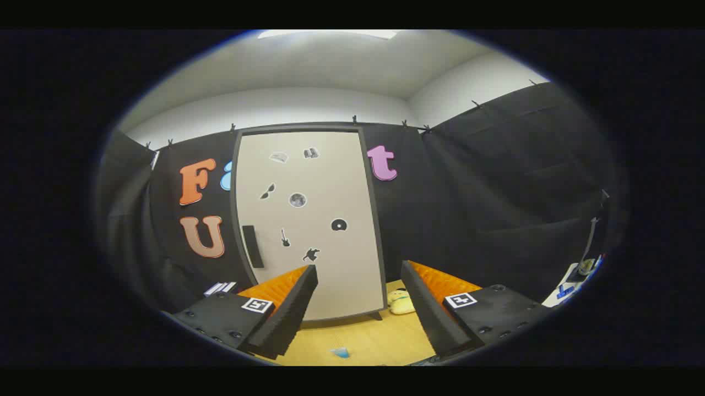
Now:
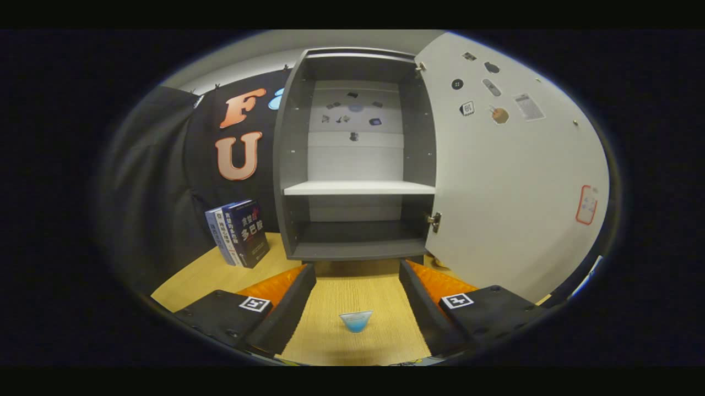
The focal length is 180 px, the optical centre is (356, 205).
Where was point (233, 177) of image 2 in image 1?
[205, 255]
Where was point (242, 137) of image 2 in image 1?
[204, 220]
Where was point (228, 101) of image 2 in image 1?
[182, 170]
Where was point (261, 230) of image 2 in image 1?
hidden
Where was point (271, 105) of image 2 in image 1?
[223, 185]
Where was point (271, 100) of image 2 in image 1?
[222, 177]
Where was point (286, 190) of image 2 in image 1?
hidden
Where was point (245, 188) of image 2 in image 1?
[217, 266]
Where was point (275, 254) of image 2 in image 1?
hidden
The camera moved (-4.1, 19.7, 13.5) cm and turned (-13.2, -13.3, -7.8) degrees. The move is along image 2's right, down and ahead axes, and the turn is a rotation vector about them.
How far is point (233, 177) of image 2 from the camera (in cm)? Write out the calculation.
Match in image 1: (205, 255)
Lens distortion: too large to triangulate
Depth ≈ 77.2 cm
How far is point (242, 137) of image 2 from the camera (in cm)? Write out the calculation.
Match in image 1: (204, 220)
Lens distortion: too large to triangulate
Depth ≈ 72.9 cm
